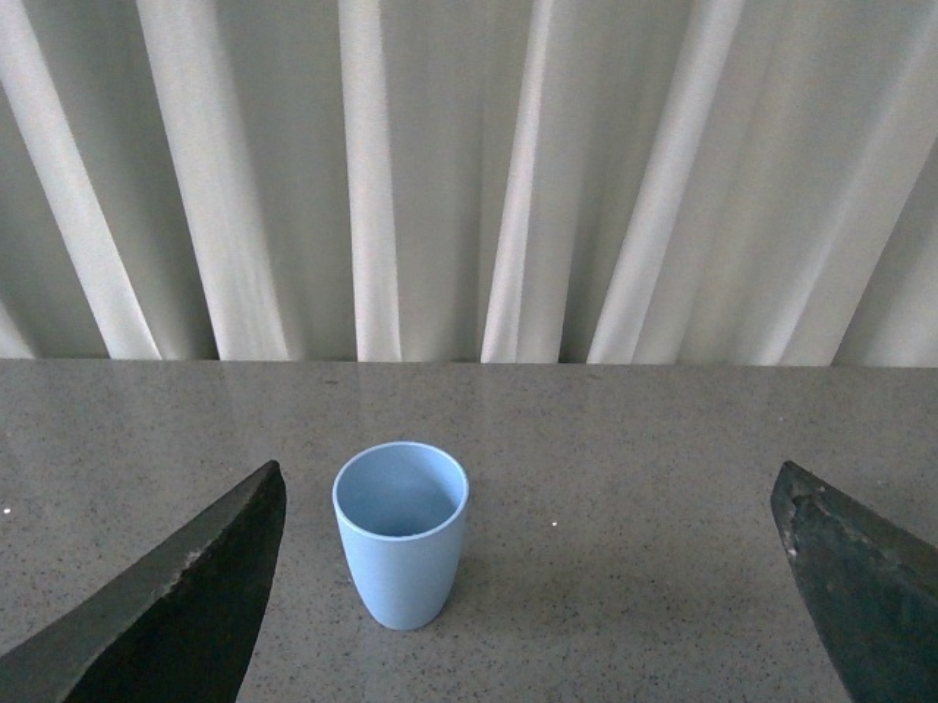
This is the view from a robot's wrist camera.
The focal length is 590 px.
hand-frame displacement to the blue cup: left: 51 mm, down: 197 mm and forward: 212 mm
